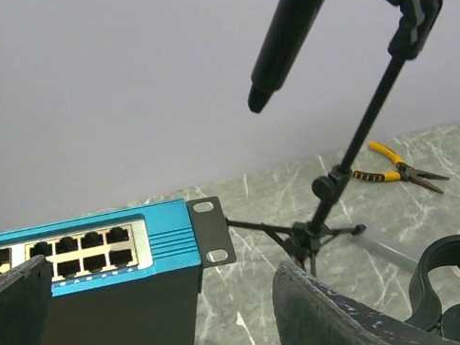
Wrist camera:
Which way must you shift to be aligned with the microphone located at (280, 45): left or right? right
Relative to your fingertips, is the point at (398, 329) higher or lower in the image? lower
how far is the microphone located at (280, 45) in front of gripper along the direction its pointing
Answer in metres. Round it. around 0.22 metres
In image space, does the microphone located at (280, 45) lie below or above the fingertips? above
